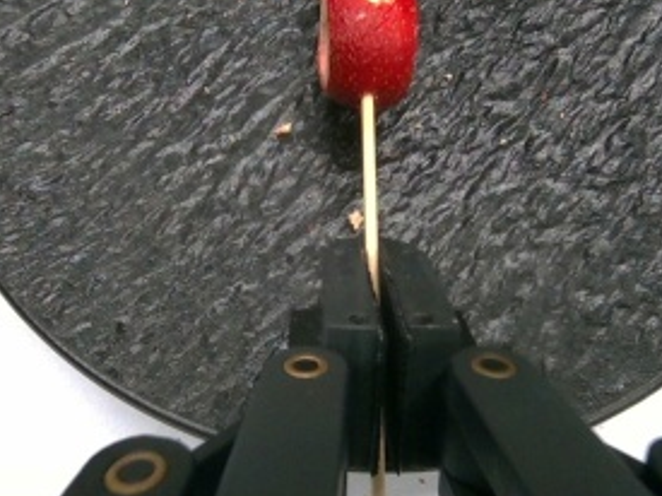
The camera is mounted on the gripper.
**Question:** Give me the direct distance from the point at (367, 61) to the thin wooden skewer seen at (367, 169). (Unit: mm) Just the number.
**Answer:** 20

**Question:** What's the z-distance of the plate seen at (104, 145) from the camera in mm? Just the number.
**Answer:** 121

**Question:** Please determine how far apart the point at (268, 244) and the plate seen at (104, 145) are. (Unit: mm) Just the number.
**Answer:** 45

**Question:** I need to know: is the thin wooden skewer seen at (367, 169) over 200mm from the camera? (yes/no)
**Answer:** No.

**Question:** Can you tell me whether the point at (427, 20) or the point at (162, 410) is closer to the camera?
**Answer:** point at (162, 410)

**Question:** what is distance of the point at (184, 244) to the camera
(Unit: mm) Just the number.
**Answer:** 115

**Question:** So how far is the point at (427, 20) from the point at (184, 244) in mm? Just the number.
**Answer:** 88

